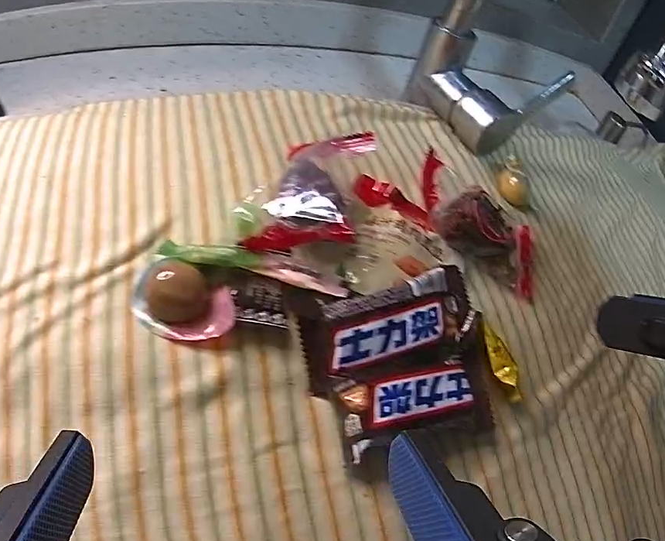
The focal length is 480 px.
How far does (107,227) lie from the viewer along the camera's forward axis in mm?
213

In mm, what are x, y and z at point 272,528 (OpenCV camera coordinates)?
(-19, 96, 159)

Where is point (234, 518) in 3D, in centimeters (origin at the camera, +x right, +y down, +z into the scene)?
(-3.4, 9.2, 15.7)

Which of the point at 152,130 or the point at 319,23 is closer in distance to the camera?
the point at 152,130

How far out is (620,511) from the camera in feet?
0.663

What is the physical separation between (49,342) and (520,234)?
263mm

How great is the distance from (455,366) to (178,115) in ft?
0.719

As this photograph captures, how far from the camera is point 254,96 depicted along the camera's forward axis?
1.017ft

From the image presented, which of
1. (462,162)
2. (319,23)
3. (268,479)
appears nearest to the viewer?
(268,479)

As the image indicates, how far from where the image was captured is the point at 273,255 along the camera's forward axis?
22.1 centimetres

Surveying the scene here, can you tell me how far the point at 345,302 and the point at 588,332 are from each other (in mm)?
171

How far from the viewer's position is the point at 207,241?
222 millimetres

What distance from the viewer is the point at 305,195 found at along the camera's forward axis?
0.685 feet

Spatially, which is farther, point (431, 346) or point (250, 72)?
point (250, 72)

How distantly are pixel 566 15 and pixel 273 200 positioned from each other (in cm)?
59.5

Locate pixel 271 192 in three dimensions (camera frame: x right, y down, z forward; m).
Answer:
(-0.028, -0.036, 0.218)

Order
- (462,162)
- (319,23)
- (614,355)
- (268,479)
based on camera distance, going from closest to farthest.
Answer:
(268,479), (614,355), (462,162), (319,23)

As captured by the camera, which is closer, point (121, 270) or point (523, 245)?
point (121, 270)

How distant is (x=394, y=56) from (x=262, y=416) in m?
0.414

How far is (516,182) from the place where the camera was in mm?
298

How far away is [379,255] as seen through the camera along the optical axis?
9.12 inches

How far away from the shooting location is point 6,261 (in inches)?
7.31

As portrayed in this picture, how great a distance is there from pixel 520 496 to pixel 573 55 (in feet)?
1.828
